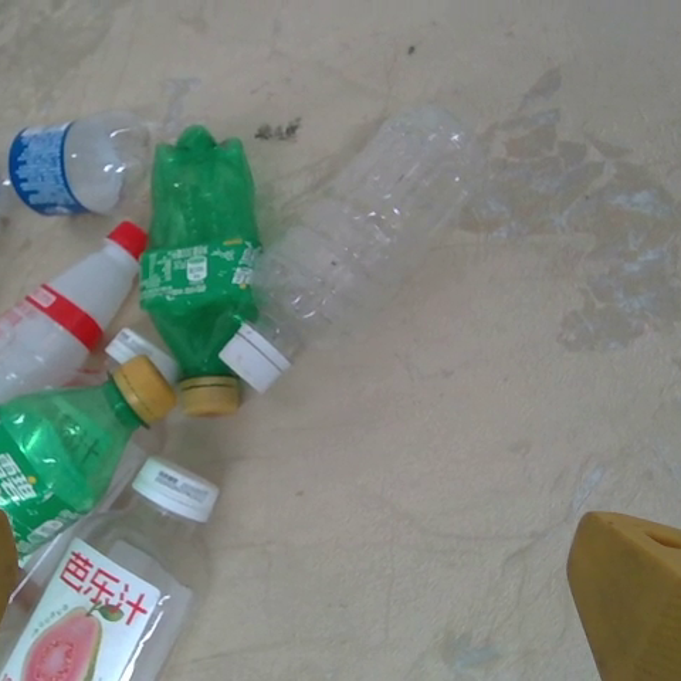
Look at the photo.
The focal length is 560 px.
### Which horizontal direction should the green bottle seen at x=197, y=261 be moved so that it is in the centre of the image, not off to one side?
right

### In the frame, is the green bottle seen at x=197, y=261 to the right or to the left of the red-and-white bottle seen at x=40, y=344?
right

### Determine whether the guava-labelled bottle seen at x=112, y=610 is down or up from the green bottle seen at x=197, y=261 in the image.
down

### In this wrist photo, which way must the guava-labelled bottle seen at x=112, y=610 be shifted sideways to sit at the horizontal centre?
right

